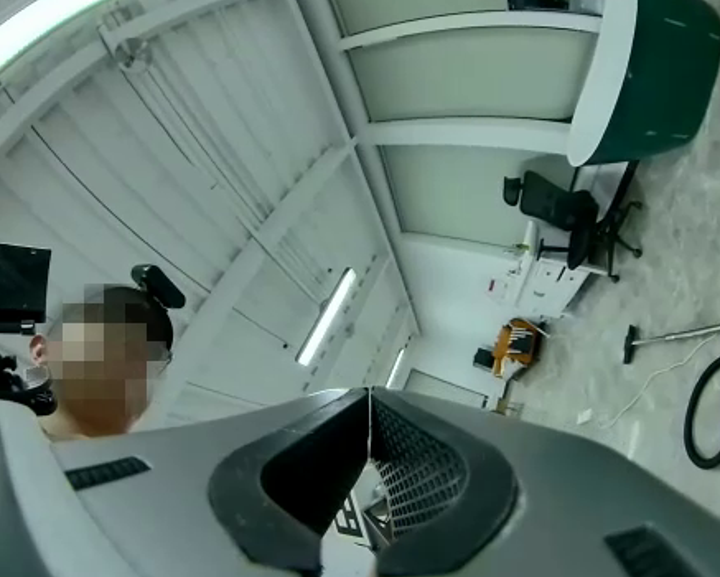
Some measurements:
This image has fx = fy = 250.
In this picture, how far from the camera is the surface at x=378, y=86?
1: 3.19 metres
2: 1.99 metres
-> 2
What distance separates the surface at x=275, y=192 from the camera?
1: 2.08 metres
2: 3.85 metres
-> 1
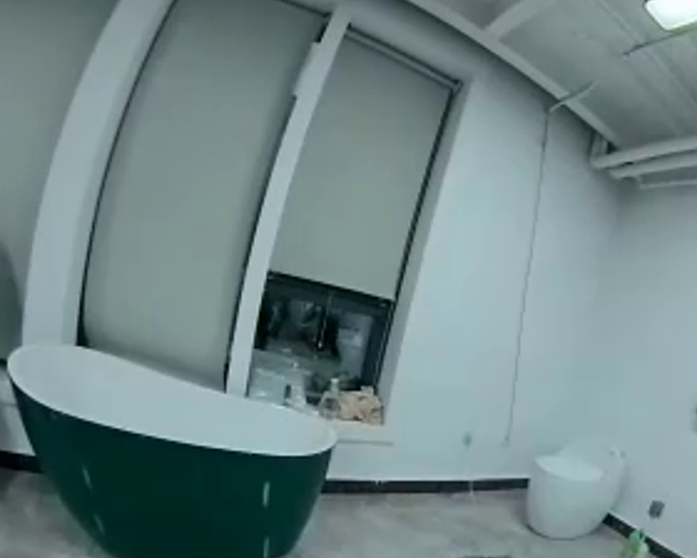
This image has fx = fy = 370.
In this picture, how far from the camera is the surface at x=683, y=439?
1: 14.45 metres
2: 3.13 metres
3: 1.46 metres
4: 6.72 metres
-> 3
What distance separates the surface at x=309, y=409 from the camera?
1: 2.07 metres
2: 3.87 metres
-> 1
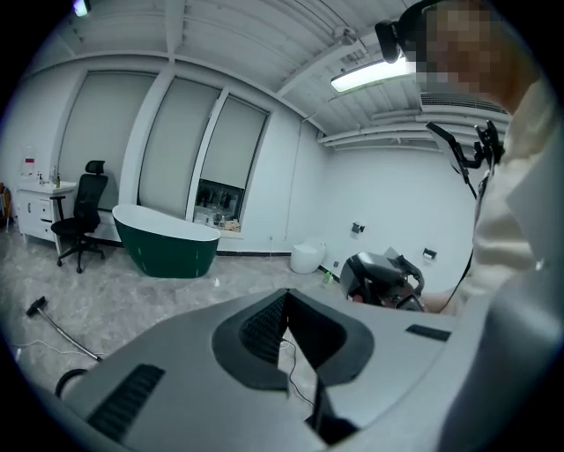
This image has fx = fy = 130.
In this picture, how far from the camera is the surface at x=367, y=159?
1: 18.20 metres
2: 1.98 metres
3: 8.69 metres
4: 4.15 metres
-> 2
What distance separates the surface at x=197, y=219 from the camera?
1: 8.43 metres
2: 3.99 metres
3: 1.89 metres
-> 3
